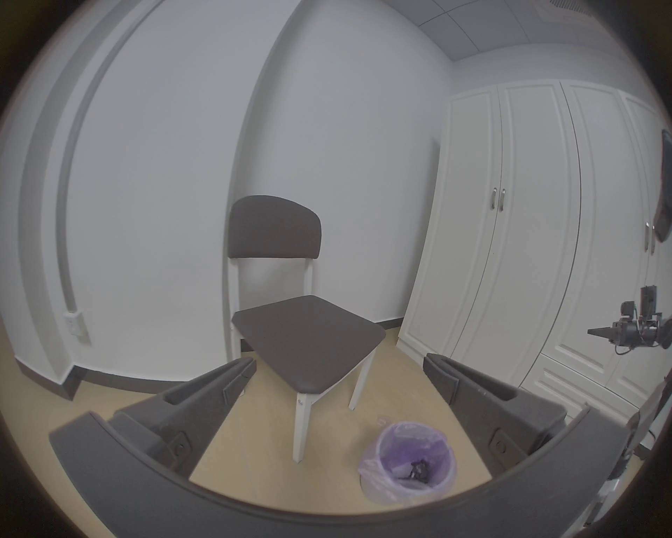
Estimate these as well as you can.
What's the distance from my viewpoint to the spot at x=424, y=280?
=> 105.4 cm or so.
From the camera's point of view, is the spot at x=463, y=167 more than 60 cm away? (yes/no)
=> Yes
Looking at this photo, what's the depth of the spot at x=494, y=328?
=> Its depth is about 66.7 cm.
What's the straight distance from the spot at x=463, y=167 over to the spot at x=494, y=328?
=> Best guess: 85.7 cm.
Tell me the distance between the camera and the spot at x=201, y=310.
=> Maybe 50.2 cm.
